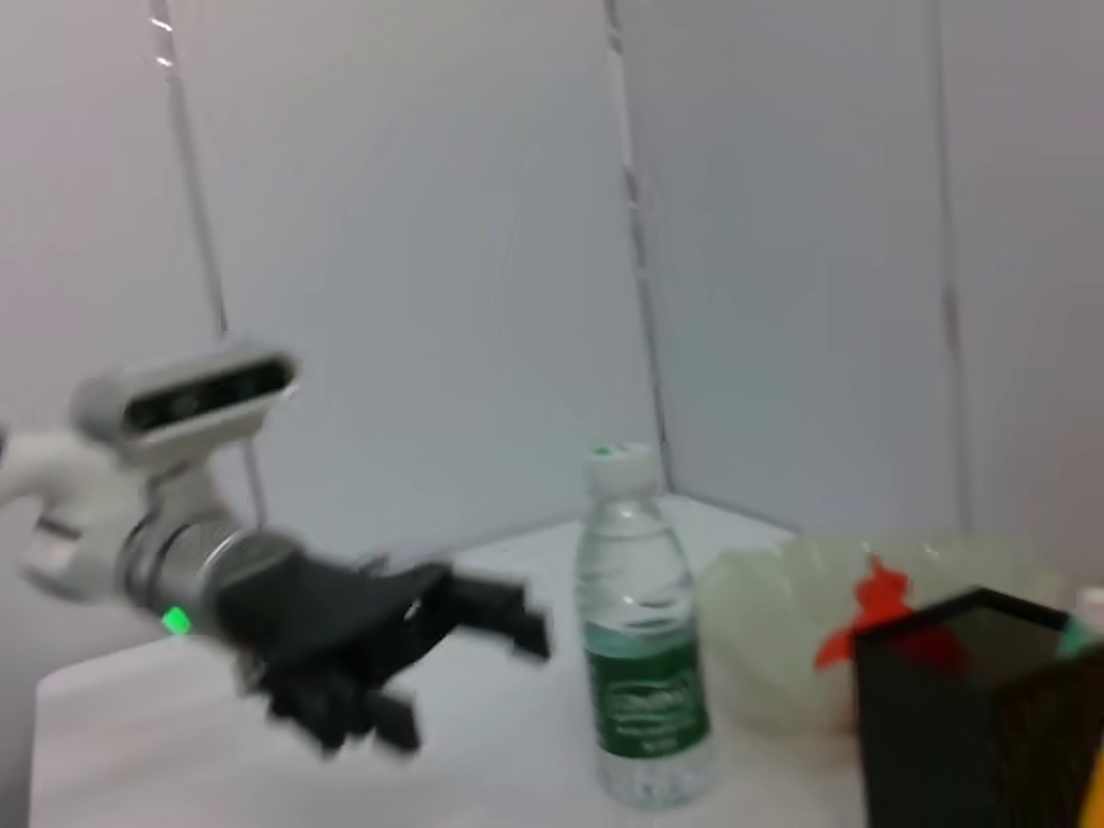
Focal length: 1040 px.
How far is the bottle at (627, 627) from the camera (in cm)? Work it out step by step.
Real size ≈ 5.6 cm
Endpoints: (582, 634), (695, 619)
Size in the image = √((695 - 582)² + (634 - 619)²) = 114 px
Distance from the camera = focal length × real size / size in the image = 1040 × 5.6 / 114 = 51.1 cm
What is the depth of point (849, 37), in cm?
72.3
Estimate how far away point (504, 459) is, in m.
1.007
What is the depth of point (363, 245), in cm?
91.8
